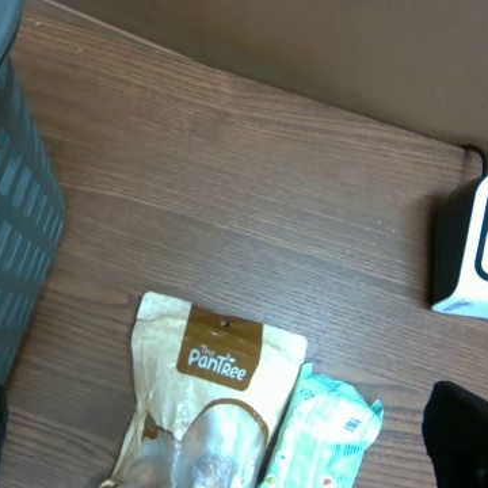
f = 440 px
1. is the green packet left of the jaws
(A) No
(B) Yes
(A)
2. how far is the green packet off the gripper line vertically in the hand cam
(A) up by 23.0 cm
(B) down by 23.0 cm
(B)
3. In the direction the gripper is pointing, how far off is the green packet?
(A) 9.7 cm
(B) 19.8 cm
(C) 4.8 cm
(B)
